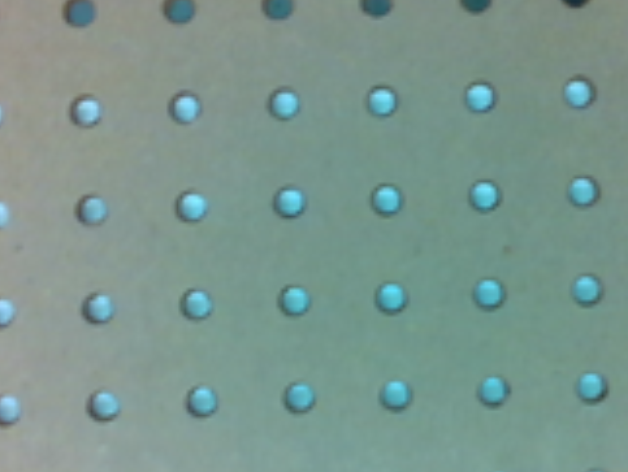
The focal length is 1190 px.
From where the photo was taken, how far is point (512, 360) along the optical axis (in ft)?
0.995

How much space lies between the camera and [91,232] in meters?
0.315

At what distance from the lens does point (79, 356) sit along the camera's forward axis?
0.314 m

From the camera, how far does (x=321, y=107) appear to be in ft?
1.019

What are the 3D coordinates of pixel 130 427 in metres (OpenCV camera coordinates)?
(-0.047, 0.049, 0.312)

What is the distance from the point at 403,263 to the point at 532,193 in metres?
0.038

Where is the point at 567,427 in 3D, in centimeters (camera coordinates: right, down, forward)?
(6.5, 4.9, 30.1)

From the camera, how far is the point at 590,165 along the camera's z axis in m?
0.303

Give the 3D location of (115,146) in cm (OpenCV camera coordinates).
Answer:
(-5.1, -2.3, 31.5)

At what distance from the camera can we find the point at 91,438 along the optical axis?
1.028 feet

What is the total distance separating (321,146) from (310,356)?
54 mm

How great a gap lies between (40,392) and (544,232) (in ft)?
0.446

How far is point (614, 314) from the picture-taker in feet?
0.988

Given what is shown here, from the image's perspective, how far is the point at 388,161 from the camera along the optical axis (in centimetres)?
30.8

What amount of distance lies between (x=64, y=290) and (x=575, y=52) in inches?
5.69

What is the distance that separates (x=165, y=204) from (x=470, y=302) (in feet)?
0.270

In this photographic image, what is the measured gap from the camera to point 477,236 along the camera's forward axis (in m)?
0.305
